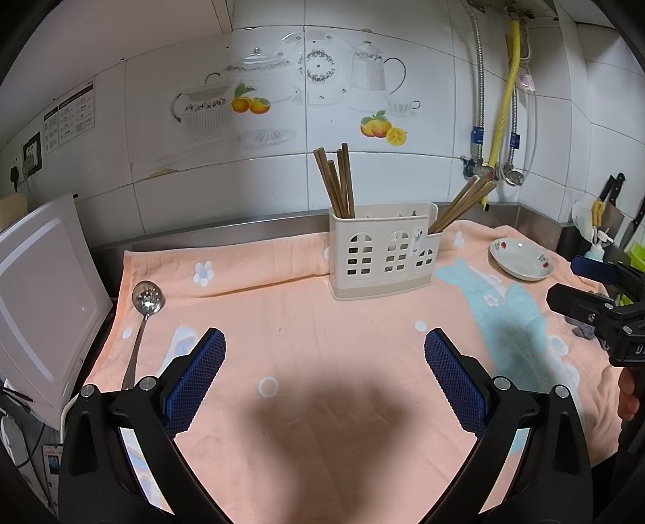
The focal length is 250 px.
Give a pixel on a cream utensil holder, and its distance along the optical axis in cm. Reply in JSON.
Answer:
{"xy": [383, 251], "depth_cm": 37.3}

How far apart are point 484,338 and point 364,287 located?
0.22 m

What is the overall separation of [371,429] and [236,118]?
1.554 feet

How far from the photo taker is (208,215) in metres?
0.41

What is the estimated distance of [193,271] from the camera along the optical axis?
16.02 inches

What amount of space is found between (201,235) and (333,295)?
9.99 inches

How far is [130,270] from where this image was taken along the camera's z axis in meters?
0.36

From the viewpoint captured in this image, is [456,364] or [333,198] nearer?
[456,364]

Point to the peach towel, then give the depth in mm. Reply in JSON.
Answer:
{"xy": [322, 343], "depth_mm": 327}

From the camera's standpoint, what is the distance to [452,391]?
0.08 metres

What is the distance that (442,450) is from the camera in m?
0.18

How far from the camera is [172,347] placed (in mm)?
305

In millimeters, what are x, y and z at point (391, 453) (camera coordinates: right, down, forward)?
(66, 192, 186)

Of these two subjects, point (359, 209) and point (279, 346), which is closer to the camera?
point (279, 346)

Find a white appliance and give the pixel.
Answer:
(44, 302)

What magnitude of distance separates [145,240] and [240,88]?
1.036ft

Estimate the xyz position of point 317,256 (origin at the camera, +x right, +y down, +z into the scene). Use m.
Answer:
(-0.014, -0.008, 0.451)

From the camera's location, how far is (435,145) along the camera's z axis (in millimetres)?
449

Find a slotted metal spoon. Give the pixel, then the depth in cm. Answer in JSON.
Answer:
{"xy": [145, 310], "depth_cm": 35.7}

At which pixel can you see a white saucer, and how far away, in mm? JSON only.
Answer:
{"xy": [520, 258], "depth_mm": 489}

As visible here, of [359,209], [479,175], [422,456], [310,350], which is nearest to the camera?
[422,456]

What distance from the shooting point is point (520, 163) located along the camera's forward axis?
52.2 centimetres
